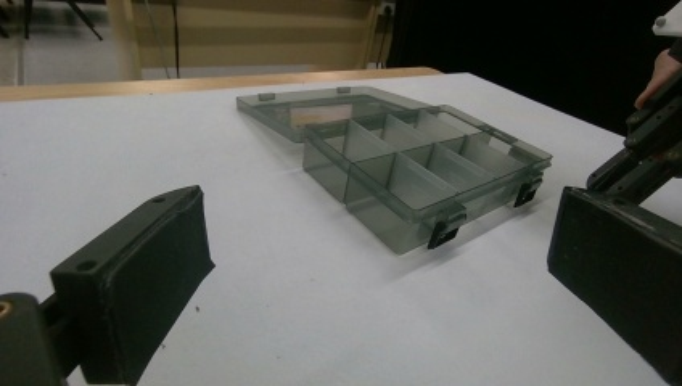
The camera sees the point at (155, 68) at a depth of 141.0 cm.
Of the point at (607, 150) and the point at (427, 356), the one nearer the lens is the point at (427, 356).
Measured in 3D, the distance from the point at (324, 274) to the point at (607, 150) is 45.7 cm.
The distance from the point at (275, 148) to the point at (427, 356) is 22.6 cm.
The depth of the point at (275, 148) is 33.5 cm.
